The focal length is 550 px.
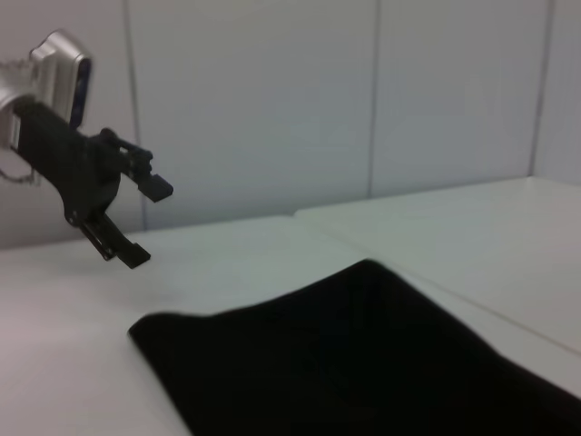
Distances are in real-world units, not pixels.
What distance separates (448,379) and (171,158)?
561 mm

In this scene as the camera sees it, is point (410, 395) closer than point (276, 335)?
Yes

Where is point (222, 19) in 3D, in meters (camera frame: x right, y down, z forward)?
(-0.107, -0.293, 0.811)

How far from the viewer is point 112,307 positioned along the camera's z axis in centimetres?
54.0

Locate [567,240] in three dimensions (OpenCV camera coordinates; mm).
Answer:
(371, 29, 759)

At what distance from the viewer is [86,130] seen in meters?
0.777

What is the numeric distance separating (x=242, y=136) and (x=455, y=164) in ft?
1.458

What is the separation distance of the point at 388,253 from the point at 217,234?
0.242 m

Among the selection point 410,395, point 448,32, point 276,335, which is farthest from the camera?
point 448,32

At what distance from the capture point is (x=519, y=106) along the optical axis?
1101mm

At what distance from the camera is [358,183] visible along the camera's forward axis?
99.3cm

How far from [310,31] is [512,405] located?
65.9cm

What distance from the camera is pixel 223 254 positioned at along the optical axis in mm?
691

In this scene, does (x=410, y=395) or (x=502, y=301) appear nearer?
(x=410, y=395)

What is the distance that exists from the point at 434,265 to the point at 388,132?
0.394 metres

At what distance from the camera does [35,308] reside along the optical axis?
0.535 meters

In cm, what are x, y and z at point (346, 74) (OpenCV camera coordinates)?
(8.4, -24.2, 91.9)

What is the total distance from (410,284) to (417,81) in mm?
505

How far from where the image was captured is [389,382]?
41.1 centimetres

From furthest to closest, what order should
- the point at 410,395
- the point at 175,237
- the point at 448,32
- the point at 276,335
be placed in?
the point at 448,32 → the point at 175,237 → the point at 276,335 → the point at 410,395

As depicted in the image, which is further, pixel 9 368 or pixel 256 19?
pixel 256 19

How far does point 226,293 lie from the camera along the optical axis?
1.875 ft

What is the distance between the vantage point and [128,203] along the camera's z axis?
2.719 feet
